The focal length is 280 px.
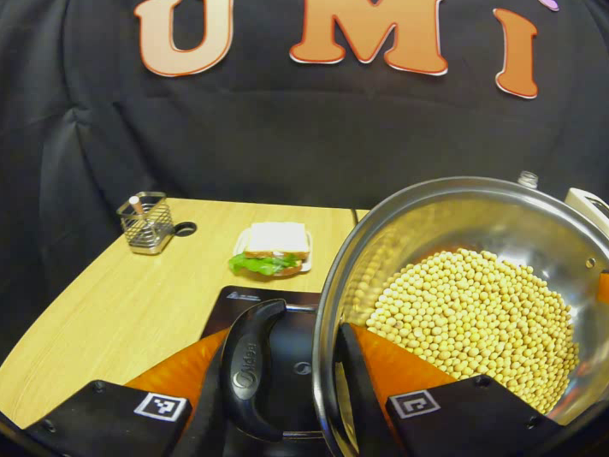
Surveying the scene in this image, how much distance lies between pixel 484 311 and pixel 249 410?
19.3cm

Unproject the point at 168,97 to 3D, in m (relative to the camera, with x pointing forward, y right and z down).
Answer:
(0.591, -0.362, -0.396)

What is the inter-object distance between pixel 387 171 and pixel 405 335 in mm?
539

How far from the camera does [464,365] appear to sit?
0.484ft

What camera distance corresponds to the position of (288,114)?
595 millimetres

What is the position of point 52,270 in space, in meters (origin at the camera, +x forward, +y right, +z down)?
(0.550, -0.750, 0.169)

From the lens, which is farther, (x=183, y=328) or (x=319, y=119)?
(x=319, y=119)

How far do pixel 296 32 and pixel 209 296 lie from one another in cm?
64.1

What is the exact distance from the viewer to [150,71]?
537mm

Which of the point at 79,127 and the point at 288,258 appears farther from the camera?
the point at 79,127

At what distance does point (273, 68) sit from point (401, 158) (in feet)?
1.28

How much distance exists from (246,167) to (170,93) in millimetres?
321

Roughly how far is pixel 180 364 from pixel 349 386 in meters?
0.07

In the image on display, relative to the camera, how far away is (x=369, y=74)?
19.81 inches

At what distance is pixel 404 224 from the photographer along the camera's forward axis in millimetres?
187

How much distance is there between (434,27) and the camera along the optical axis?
0.39 meters

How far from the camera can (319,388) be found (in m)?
0.10

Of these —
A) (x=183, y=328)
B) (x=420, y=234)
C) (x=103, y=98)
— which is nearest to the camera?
(x=420, y=234)

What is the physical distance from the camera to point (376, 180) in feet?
2.16

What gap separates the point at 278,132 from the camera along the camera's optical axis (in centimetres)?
62.7

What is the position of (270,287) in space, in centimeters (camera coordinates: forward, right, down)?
(43.6, -5.4, 11.2)

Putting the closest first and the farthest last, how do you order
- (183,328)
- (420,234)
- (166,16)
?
(420,234) < (183,328) < (166,16)

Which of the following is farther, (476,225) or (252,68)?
(252,68)
